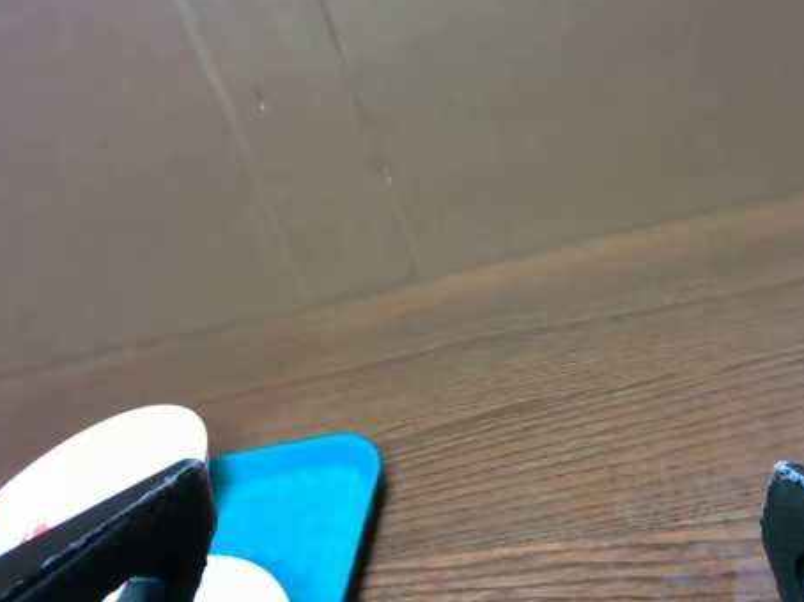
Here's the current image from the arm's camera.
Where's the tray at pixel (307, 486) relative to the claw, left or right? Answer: left
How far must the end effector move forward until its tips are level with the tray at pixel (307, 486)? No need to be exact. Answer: roughly 0.22 meters
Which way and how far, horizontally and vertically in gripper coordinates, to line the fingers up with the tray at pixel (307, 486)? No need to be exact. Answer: 0.12 meters to the left, then 0.22 meters down
